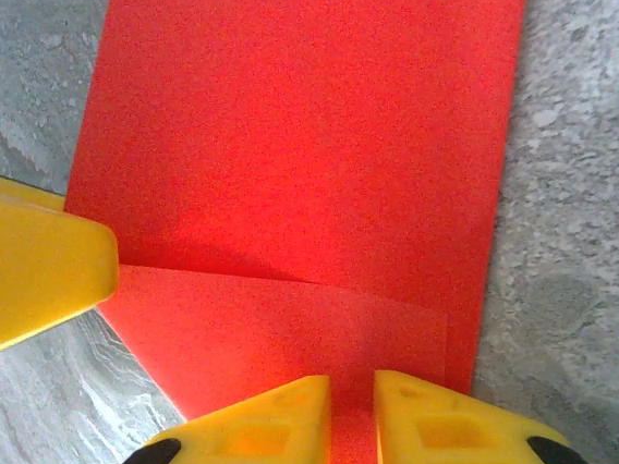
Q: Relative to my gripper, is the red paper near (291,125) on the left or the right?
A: left
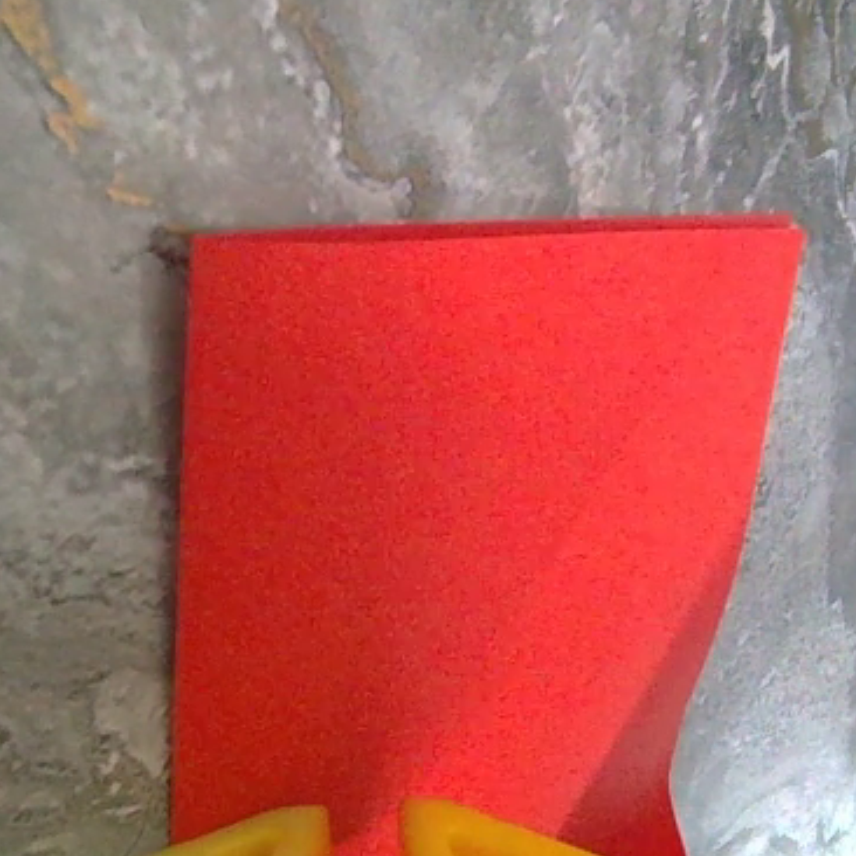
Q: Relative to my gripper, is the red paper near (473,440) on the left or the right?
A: right
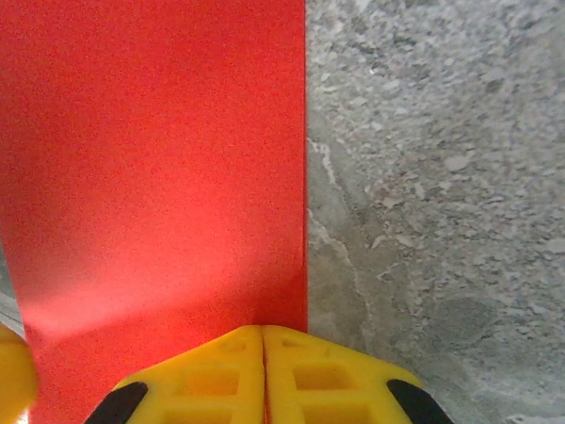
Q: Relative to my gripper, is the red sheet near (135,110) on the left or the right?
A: left
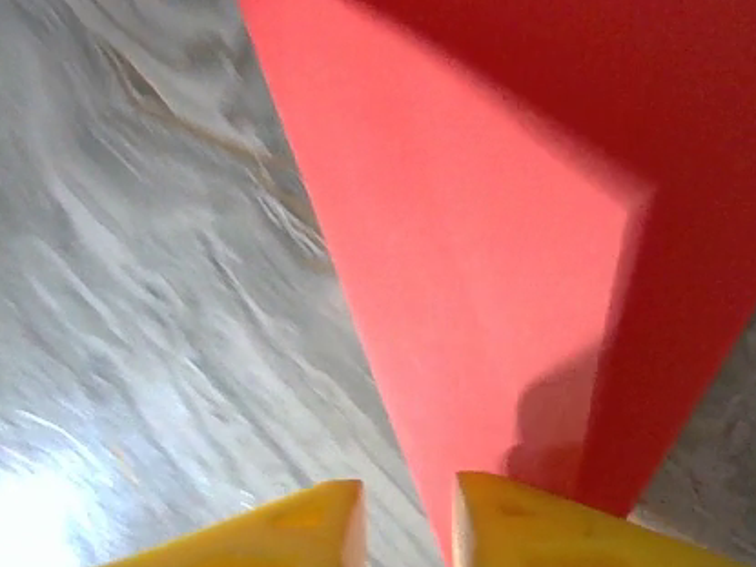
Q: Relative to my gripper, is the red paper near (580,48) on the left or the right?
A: right
